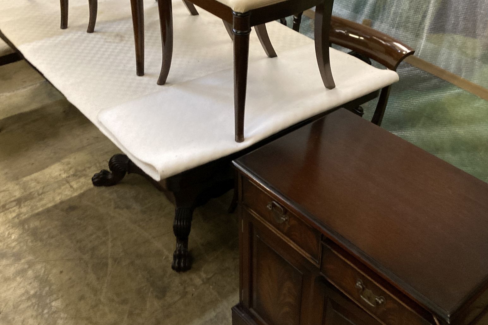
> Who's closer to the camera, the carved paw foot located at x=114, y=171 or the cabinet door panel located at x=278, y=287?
cabinet door panel
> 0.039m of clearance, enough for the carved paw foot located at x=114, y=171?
No
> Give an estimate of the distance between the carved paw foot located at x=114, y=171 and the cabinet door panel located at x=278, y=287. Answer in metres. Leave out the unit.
0.98
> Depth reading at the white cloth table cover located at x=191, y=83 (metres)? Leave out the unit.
2.72
